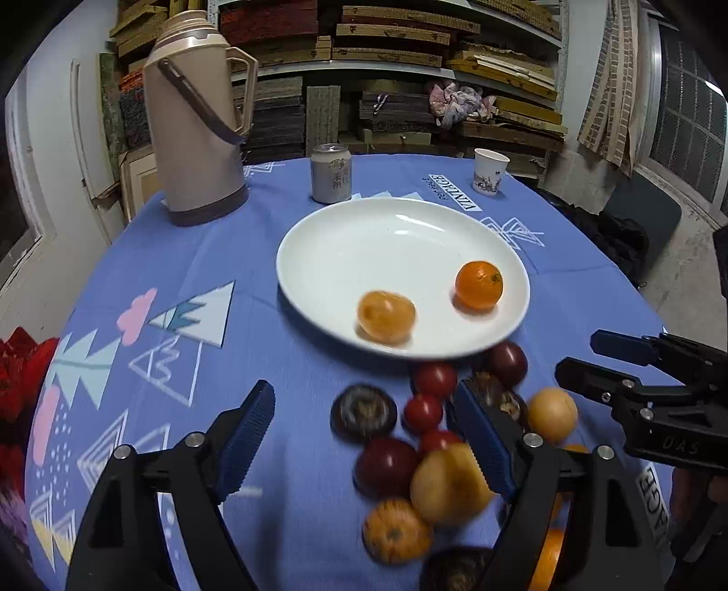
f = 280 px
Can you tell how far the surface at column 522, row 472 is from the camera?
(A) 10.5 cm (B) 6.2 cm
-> B
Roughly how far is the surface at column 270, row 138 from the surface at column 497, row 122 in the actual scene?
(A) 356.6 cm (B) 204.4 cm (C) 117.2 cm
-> C
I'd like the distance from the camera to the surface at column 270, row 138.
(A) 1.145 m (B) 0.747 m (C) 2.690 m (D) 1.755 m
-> A
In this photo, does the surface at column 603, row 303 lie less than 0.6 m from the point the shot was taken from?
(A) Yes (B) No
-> A
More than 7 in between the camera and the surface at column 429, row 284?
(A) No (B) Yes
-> B
